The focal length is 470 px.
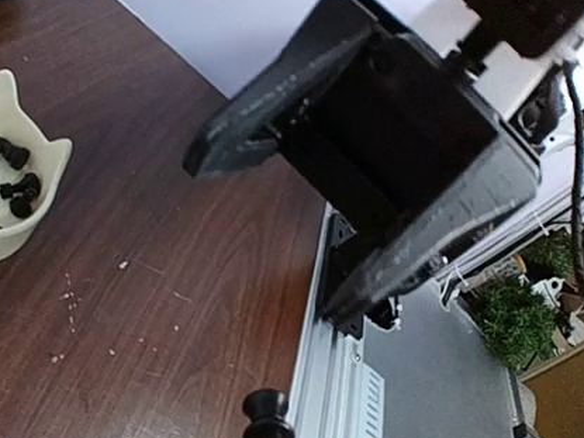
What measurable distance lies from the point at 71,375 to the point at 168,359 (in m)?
0.081

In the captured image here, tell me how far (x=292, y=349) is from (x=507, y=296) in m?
0.565

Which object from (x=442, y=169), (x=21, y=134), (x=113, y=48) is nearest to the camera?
(x=442, y=169)

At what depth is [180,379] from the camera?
12.91 inches

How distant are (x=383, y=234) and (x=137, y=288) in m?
0.237

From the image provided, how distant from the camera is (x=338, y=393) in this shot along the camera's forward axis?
0.446m

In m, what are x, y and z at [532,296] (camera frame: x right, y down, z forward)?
(0.460, 0.146, 0.818)

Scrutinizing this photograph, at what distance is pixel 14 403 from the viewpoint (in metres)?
0.227

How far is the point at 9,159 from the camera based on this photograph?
304 millimetres

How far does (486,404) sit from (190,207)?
1.874 ft

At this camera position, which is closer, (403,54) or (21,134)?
(403,54)

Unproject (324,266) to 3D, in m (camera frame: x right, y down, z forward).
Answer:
(0.039, 0.058, 0.573)

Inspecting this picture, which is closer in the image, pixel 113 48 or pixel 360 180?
pixel 360 180

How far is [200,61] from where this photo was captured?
67.3 centimetres

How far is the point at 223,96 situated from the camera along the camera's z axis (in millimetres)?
650

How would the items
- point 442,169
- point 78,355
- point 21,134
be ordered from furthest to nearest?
point 21,134 → point 78,355 → point 442,169

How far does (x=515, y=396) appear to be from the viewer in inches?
32.36

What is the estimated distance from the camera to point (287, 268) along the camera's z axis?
1.695 feet

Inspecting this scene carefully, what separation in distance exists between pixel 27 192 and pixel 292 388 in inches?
10.83

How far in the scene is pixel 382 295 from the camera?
4.15 inches

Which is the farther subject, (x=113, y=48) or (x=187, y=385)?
(x=113, y=48)

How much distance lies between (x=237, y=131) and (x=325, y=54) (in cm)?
3.9

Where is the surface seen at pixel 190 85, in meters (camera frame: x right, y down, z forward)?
(-0.133, -0.177, 0.601)
